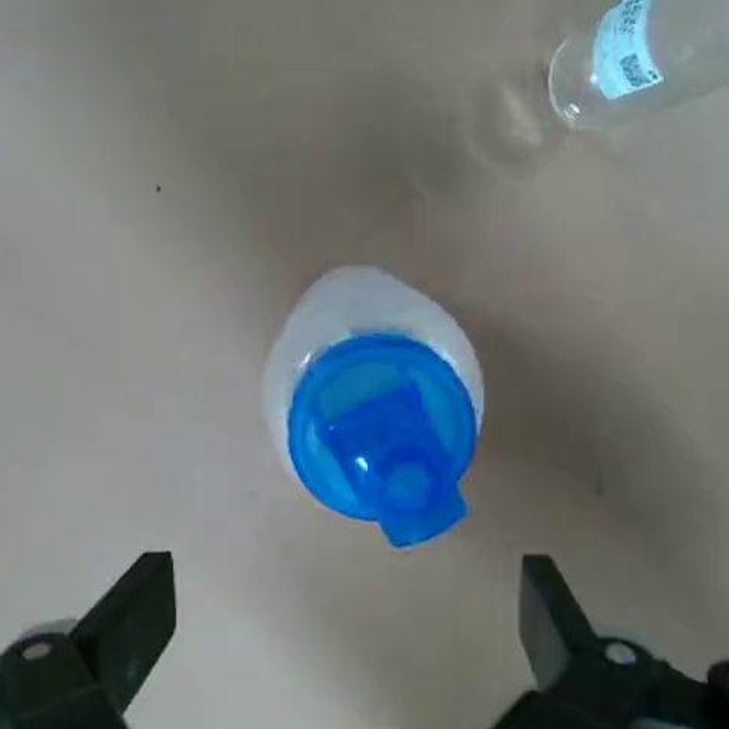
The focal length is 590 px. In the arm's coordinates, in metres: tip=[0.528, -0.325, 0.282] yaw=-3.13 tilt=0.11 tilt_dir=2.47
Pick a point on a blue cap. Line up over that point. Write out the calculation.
Blue cap: at (381, 416)
Where the gripper would land: (349, 508)
Offset right in the image ≈ 0.010 m
Offset up in the image ≈ 0.032 m
Image right, in the arm's axes = (cos(yaw), sin(yaw)) = (cos(-3.13), sin(-3.13)) = (-1.000, -0.012)
Image up, in the arm's axes = (-sin(yaw), cos(yaw)) = (0.012, -1.000)
Move = offset right × image right + offset up × image up = 0.010 × (-1.000, -0.012) + 0.032 × (0.012, -1.000) = (-0.010, -0.032) m
New position = tip + move = (0.528, -0.325) + (-0.010, -0.032) = (0.518, -0.357) m
Length of the move = √((-0.010)² + (-0.032)²) = 0.034 m
Already lined up (within 0.02 m)? 0.034 ≥ 0.02, so no
